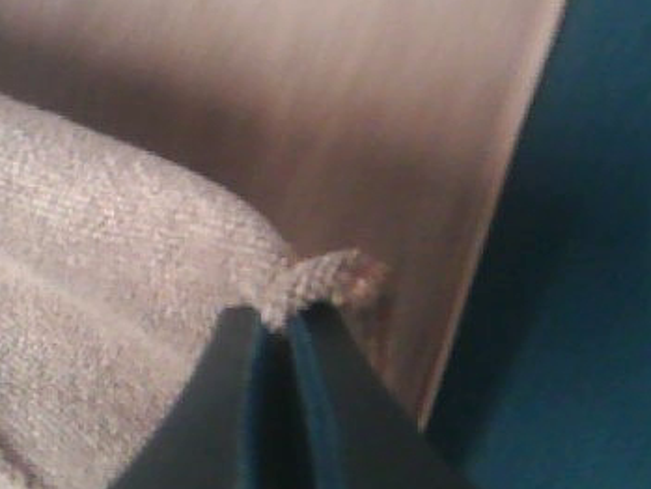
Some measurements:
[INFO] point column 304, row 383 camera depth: 0.098 m
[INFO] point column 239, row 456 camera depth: 0.084 m
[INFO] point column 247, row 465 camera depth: 0.085 m
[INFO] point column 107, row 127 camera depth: 0.246 m
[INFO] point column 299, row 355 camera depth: 0.103 m
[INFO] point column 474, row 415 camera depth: 0.217 m
